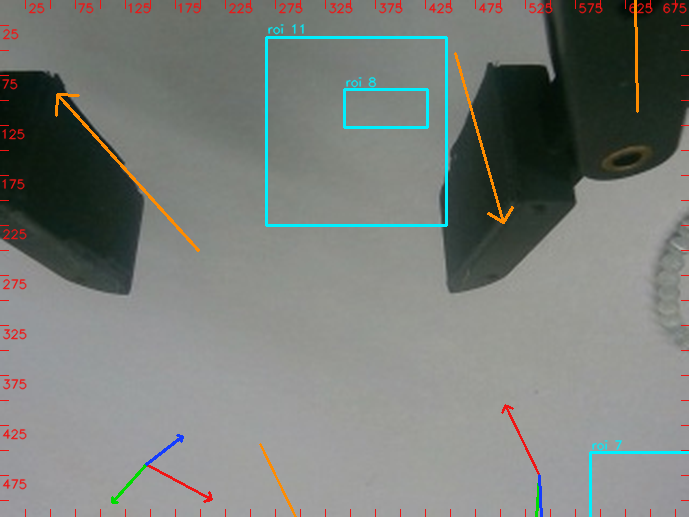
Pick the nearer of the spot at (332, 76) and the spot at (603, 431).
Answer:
the spot at (332, 76)
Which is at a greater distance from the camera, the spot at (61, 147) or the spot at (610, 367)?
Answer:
the spot at (610, 367)
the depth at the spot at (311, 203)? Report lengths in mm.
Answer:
143 mm
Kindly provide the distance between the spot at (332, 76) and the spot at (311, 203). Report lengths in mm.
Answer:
37 mm
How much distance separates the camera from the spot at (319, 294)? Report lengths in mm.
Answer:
159 mm
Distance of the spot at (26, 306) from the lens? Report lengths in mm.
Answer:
164 mm
